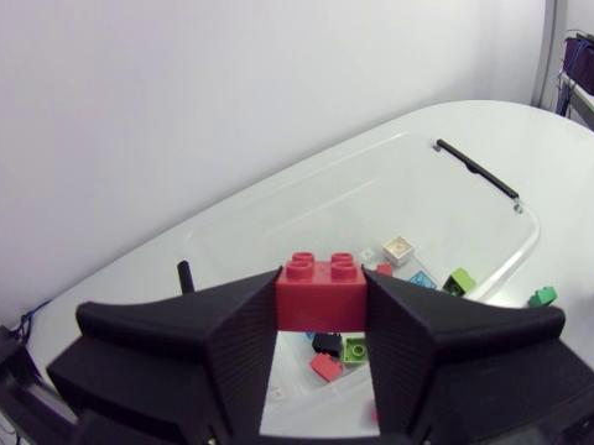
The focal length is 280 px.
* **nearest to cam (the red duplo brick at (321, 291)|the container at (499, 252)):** red duplo brick
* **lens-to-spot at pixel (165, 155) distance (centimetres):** 44.9
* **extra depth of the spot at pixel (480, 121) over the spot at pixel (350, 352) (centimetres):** 26.6
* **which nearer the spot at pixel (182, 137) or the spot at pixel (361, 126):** spot at pixel (182, 137)
